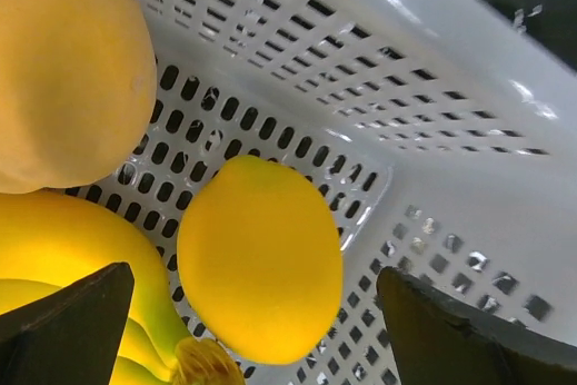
Operator: Compute the depth of the yellow-pink fruit at (26, 59) in camera coordinates.
Robot: 4.3 inches
Operator: Along the gripper's pointing direction, how far is the fingertip plane from the bananas at (15, 247)?
Robot: 0.5 inches
Operator: how much left or right till im lined up with the yellow-pink fruit at (26, 59)
Robot: 2.3 inches to the left
Operator: Is the bananas at (15, 247) sitting left or right of the fingertips?
Robot: left
